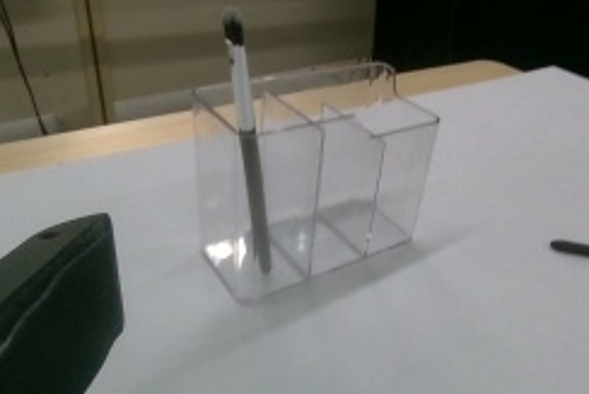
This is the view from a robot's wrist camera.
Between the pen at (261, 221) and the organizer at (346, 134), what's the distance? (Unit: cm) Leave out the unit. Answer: 5.9
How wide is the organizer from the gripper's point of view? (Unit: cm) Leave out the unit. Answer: 13.3
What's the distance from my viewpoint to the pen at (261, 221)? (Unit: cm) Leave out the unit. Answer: 25.6
